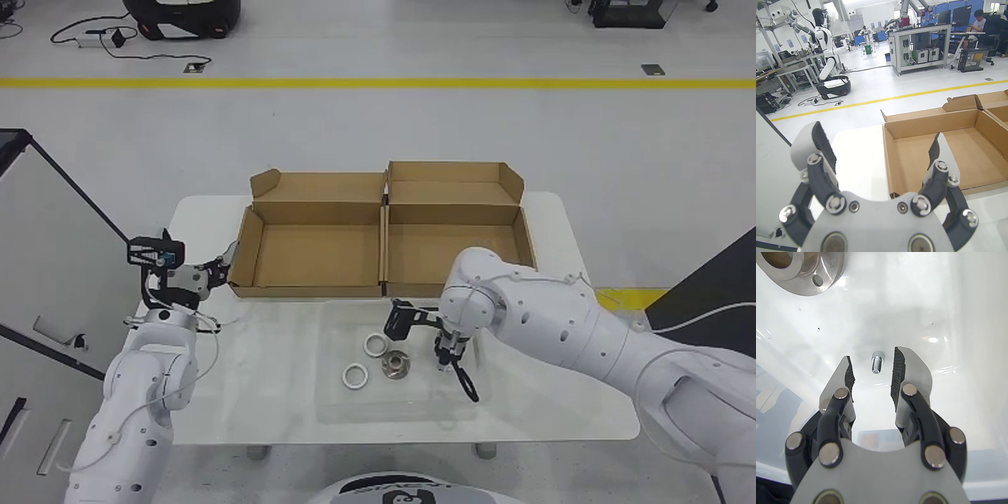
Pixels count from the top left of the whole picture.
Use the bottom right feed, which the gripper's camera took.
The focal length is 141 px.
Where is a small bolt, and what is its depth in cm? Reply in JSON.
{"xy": [877, 362], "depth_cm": 13.1}
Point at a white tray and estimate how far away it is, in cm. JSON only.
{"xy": [966, 298], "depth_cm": 9.4}
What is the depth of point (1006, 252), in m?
0.074
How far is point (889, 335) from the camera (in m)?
0.122
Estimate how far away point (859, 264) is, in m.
0.088
